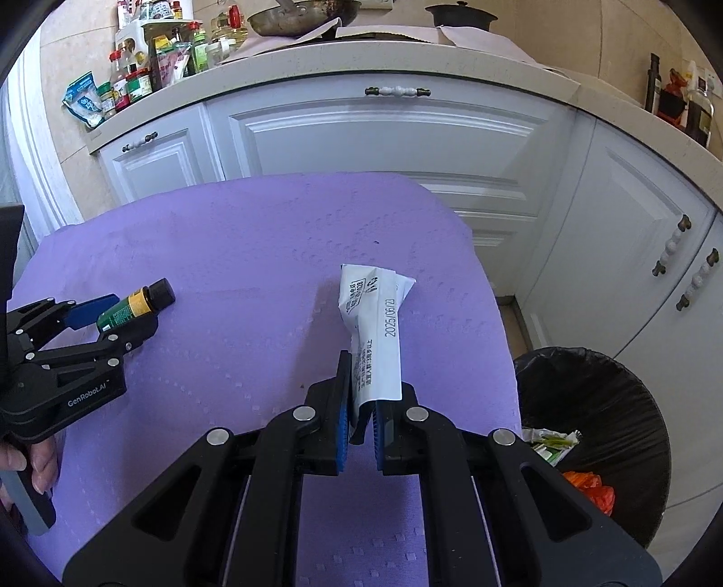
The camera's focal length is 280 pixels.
- farther from camera (the white printed wrapper located at (375, 325) vs the bottle located at (136, 305)): The bottle.
- the black bag located at (542, 366) depth from viewpoint: 0.213 m.
- point (580, 254) distance from lens: 0.484 m.
- point (538, 226) depth: 0.627 m.
- more distant: point (421, 344) or point (378, 238): Point (378, 238).
- distance between the black bag located at (542, 366) and the bottle located at (136, 305): 0.339 m.
- distance from camera to point (349, 167): 0.543 m.
